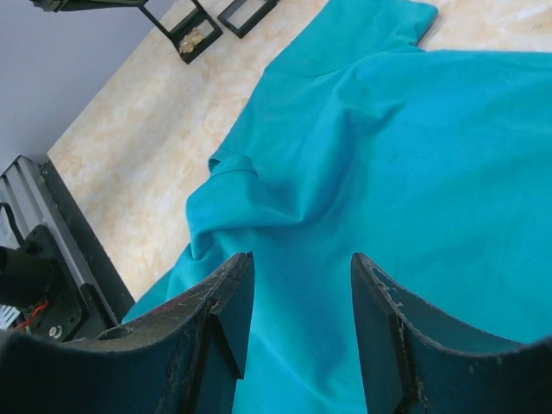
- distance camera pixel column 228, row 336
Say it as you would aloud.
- four inches
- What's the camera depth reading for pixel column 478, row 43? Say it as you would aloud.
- thirteen inches
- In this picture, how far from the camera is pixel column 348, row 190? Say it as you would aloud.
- thirteen inches
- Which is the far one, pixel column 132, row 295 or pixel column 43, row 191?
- pixel column 43, row 191
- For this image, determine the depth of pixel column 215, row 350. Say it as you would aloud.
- four inches
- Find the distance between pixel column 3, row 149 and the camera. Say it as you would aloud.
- twenty-six inches
